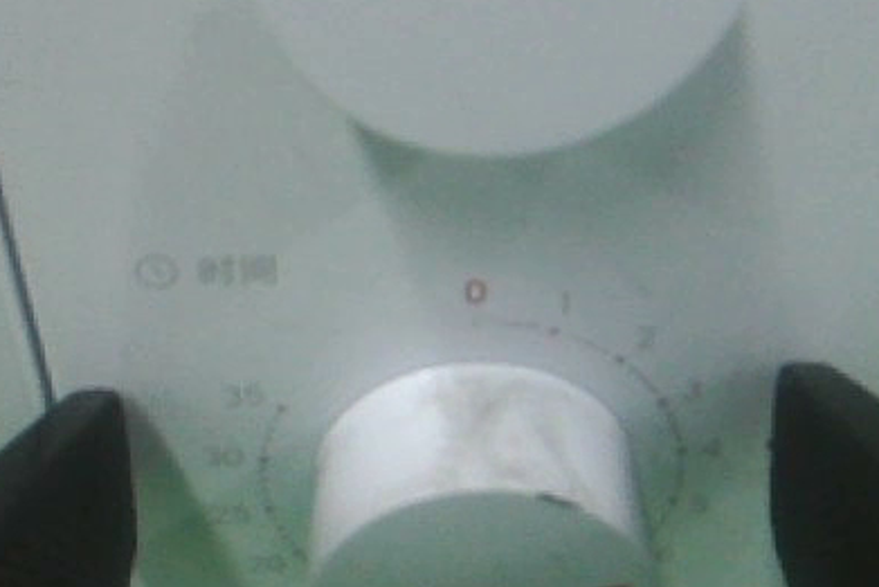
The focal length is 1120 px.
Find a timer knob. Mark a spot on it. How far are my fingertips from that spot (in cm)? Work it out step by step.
Where the fingertips would meet: pixel (440, 452), depth ≈ 12.0 cm
Timer knob: pixel (479, 525), depth ≈ 11.1 cm
Forward = object depth - fingertip depth = 11.1 - 12.0 = -0.9 cm
Right of the fingertips ≈ 0.4 cm
Down from the fingertips ≈ 0.5 cm
Distance = sqrt(forward^2 + right^2 + down^2) = sqrt((-0.9)^2 + 0.4^2 + 0.5^2) = 1.1 cm
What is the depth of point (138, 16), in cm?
9.8
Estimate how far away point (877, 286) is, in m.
0.117
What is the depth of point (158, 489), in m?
0.129
